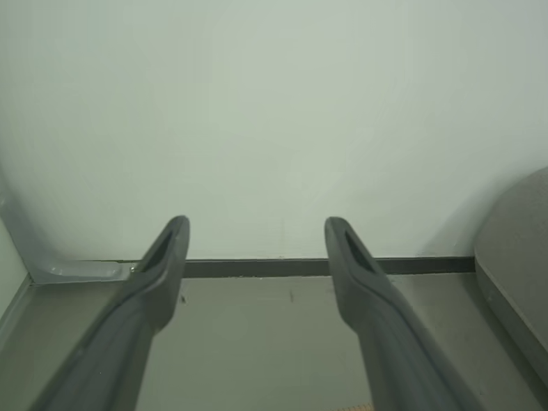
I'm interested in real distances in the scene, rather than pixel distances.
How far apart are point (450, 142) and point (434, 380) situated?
24.42 inches

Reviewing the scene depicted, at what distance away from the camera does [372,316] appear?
86 mm

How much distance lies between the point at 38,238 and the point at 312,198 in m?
0.521

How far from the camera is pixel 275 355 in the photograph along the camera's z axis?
1.959ft

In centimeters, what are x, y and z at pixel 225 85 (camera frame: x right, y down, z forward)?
(-7.4, -18.2, 51.2)

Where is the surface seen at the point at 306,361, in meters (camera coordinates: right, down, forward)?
(0.058, 0.278, 0.593)

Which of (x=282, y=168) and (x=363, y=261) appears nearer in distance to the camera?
(x=363, y=261)

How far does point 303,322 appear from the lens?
25.94 inches

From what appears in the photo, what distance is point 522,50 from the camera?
1.718ft

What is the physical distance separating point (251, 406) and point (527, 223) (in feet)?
1.801

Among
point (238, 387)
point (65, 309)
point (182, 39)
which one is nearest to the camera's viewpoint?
point (182, 39)

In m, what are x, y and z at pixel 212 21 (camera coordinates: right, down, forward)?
(-0.085, -0.252, 0.462)

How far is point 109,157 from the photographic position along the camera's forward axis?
1.813 ft

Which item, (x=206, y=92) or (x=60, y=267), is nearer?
(x=206, y=92)

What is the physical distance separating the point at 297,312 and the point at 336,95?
1.363ft

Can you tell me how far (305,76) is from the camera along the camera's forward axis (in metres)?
0.518

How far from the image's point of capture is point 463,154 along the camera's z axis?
2.034ft

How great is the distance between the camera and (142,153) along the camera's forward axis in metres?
0.555

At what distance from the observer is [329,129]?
56.8 centimetres

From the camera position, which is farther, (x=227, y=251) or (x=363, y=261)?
(x=227, y=251)

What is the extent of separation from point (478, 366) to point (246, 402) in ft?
1.408

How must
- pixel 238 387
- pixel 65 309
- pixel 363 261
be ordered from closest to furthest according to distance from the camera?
pixel 363 261 < pixel 238 387 < pixel 65 309

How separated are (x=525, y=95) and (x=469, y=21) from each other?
17.2cm
